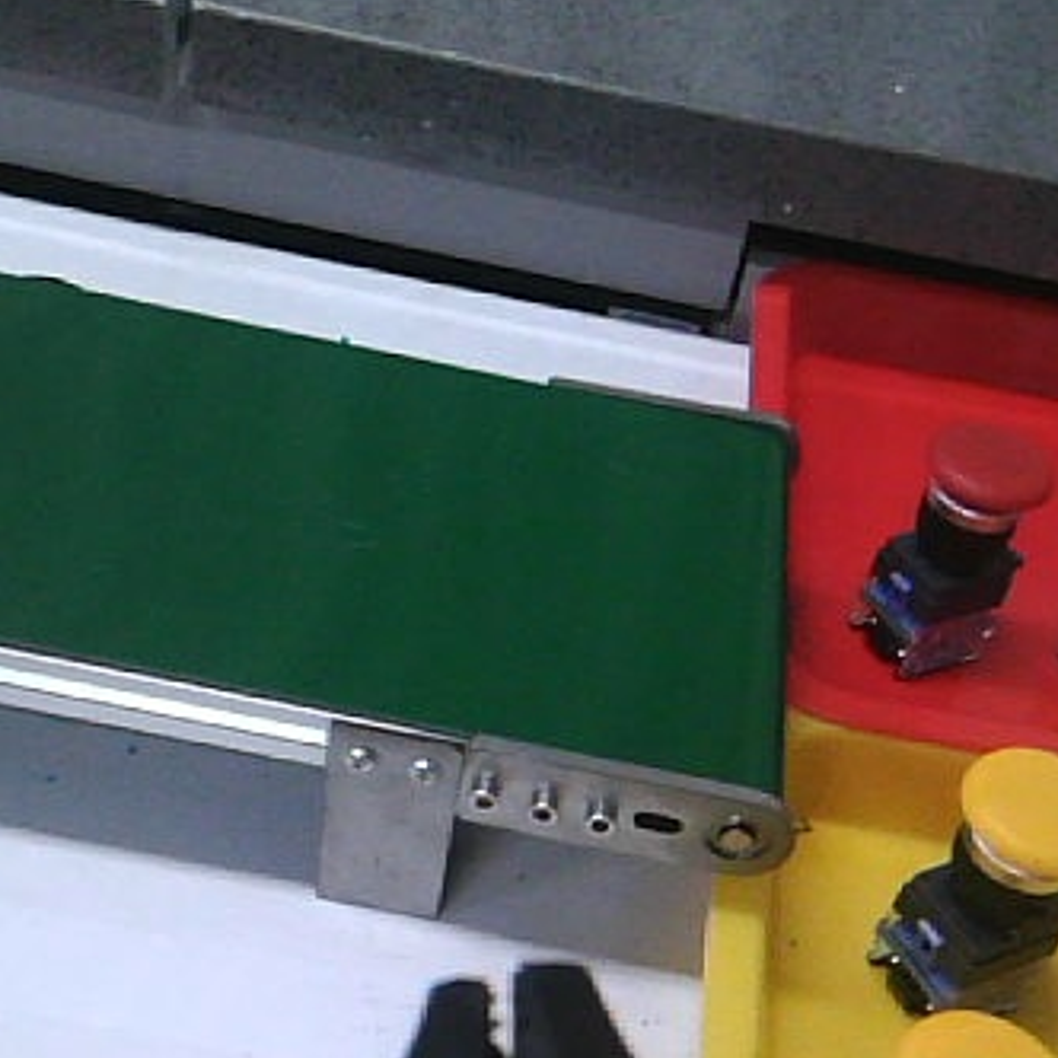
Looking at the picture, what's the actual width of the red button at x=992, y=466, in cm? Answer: 3.6 centimetres
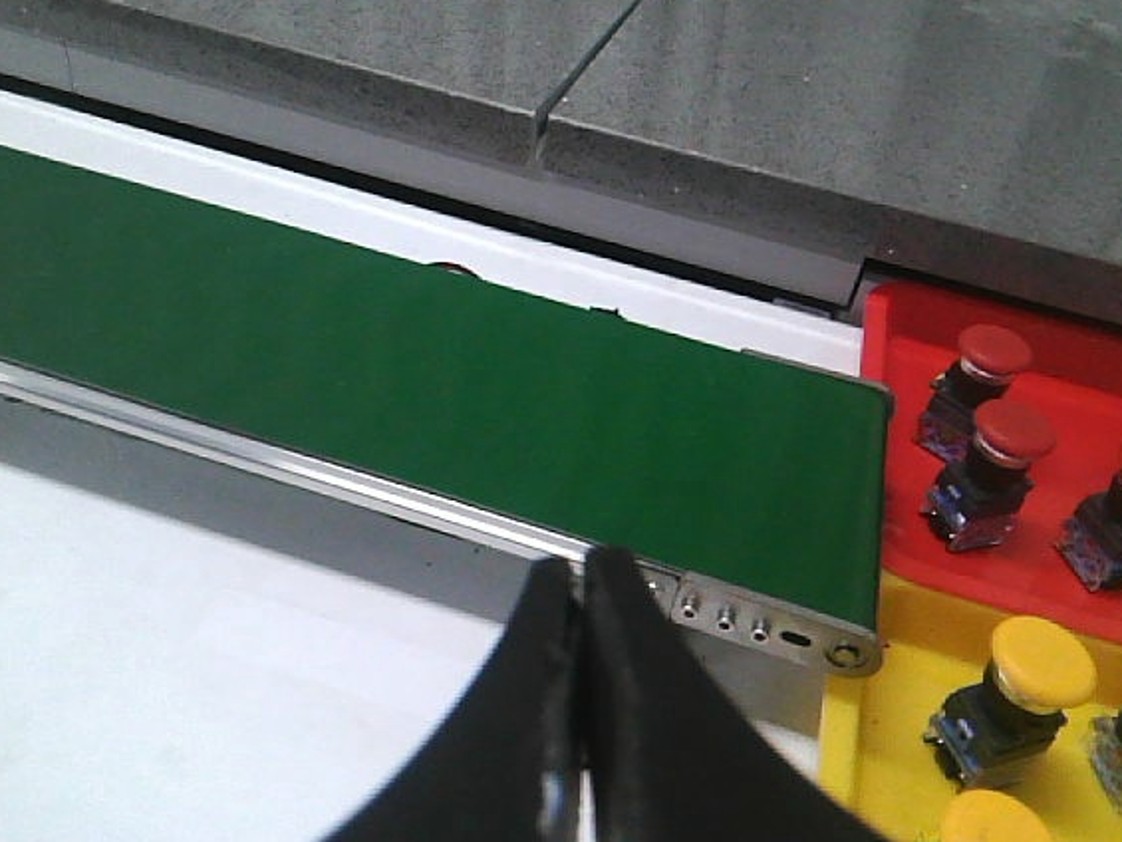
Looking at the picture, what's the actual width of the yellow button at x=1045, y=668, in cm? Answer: 3.5 centimetres
